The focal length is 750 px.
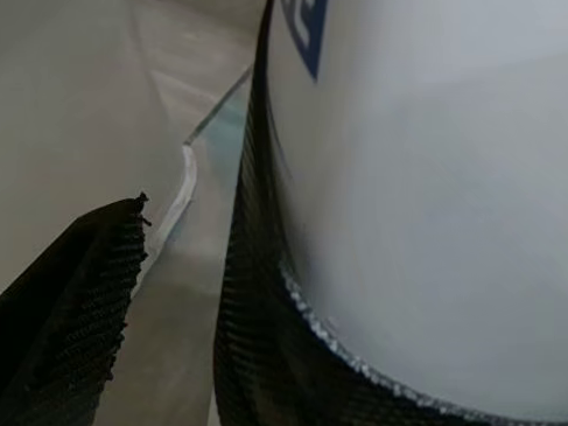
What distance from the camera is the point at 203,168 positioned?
331mm

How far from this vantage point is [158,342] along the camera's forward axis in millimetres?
271

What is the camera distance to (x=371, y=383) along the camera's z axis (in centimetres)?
7.4

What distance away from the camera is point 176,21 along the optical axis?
373mm

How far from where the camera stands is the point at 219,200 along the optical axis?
0.32 meters
